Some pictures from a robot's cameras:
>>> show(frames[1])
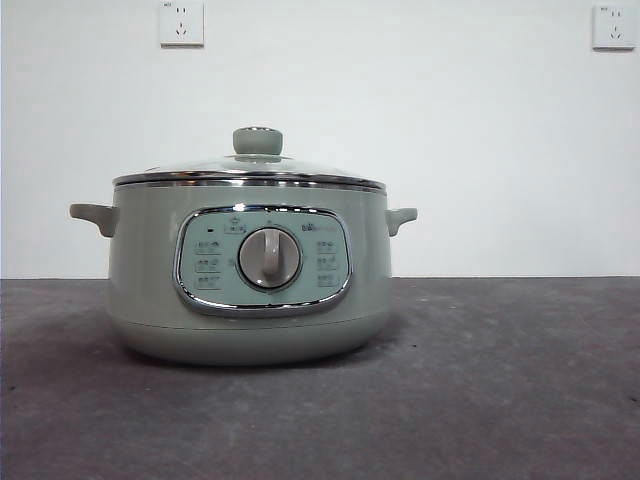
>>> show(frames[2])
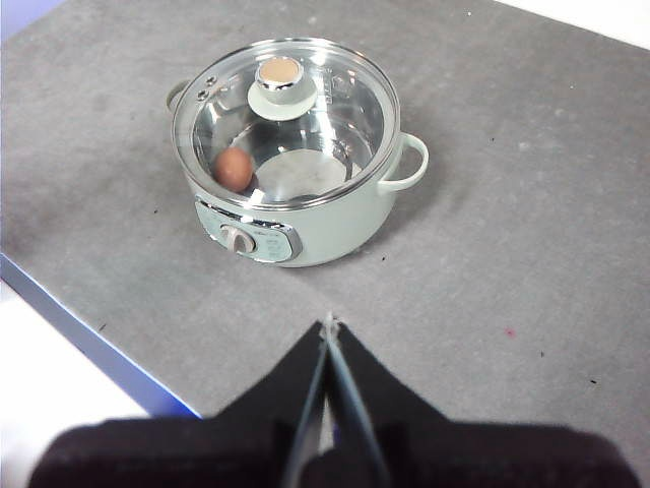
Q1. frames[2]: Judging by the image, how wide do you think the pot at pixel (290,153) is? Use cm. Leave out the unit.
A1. 23.3

